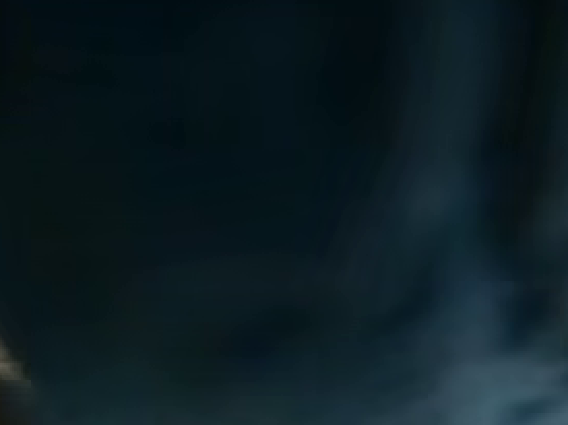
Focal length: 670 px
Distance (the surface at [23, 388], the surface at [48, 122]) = 3 cm
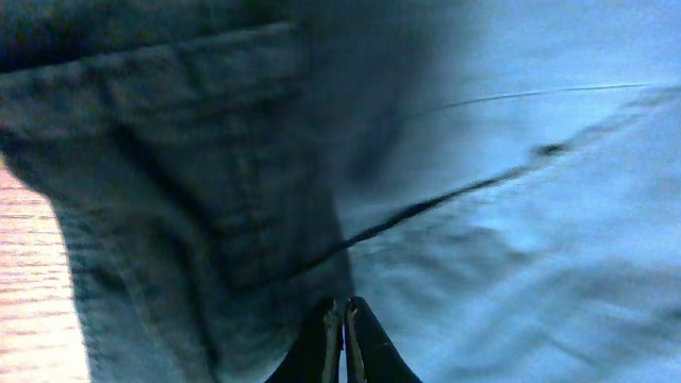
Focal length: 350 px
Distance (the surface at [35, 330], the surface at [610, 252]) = 24 cm
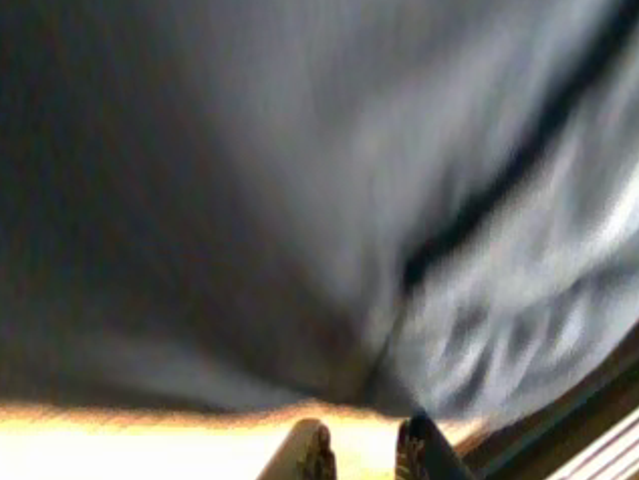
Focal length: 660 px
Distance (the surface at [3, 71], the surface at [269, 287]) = 5 cm
